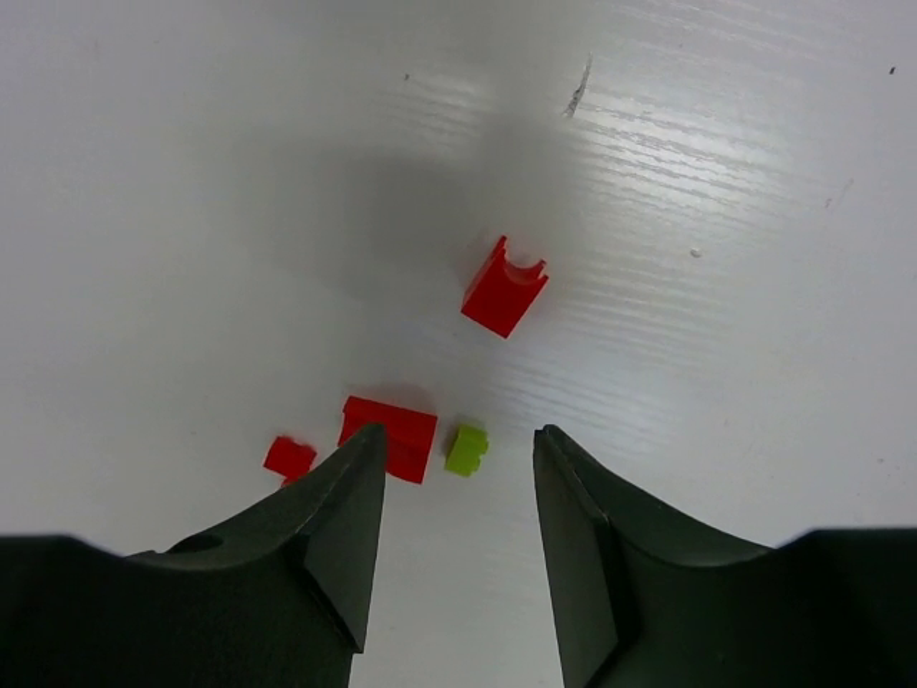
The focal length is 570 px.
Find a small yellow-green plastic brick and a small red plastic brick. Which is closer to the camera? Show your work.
Small yellow-green plastic brick: pixel (469, 445), depth: about 19.5 cm
Small red plastic brick: pixel (505, 287), depth: about 16.3 cm
Comparison: 16.3 < 19.5
Closer: small red plastic brick
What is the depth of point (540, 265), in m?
0.17
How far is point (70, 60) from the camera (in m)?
0.15
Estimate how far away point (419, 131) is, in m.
0.16
